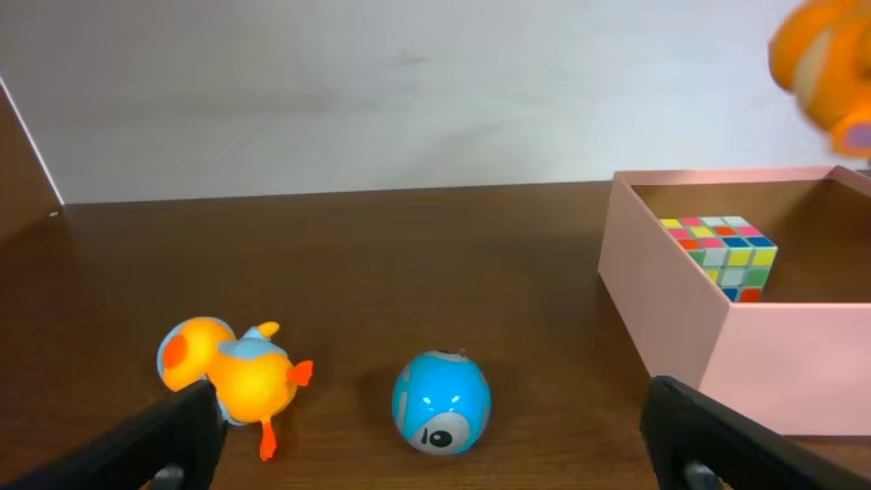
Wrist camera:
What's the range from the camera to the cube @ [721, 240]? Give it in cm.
Roughly 35.6 centimeters from the viewpoint.
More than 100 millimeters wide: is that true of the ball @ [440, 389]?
nope
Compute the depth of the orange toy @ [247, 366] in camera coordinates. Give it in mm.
Depth: 273 millimeters.
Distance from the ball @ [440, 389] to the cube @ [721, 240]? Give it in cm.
roughly 26.9 centimeters
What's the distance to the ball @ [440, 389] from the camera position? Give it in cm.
Roughly 24.4 centimeters.
